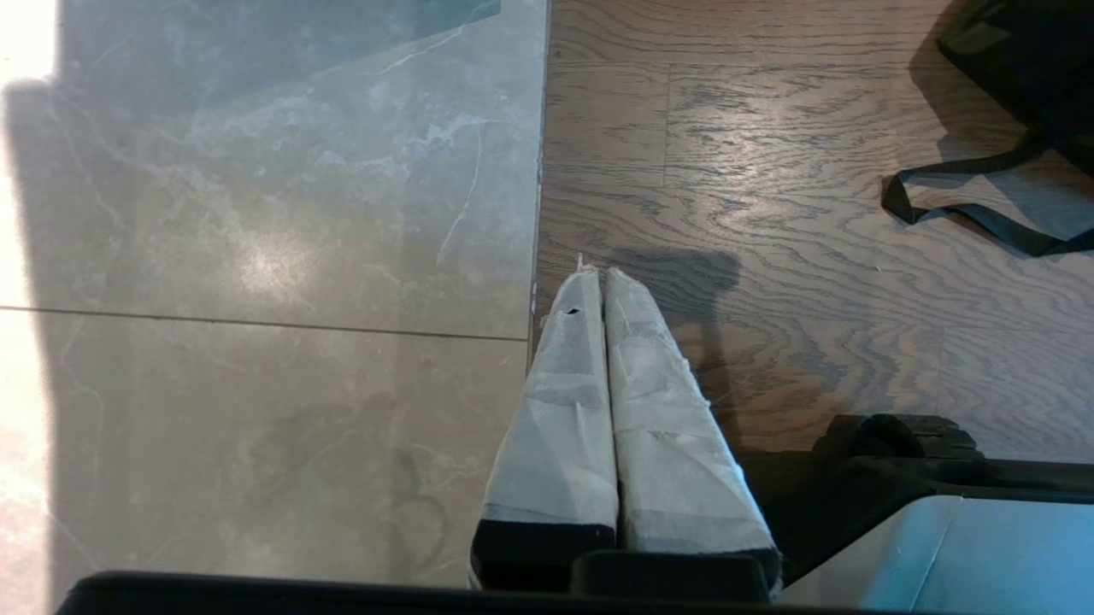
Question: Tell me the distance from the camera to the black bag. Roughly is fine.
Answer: About 0.50 metres.

